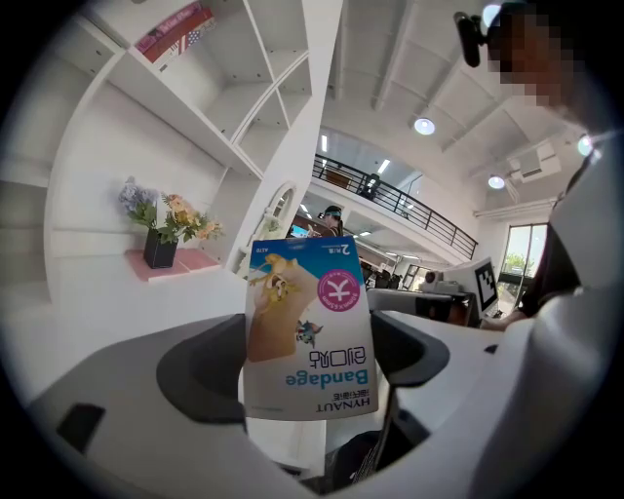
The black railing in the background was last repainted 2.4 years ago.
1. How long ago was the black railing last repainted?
2.4 years ago
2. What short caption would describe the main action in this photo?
Gripper holding an upside-down bandage box
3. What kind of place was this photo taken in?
It is a bright indoor space with a high white ceiling and white shelving.
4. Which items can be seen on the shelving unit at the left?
Flowers in a black vase, a flat pink item, a red item
5. Tell me if point [393, 145] is beyond 2 metres from the camera. Format: JSON
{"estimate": true}
6. Which is nearer to us in this shot, point [419, 142] or point [308, 317]? Format: JSON
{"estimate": "point [308, 317]"}
7. Give me the range from the camera to the box @ [309, 332]. (Unit: m) Format: JSON
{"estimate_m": 0.09}
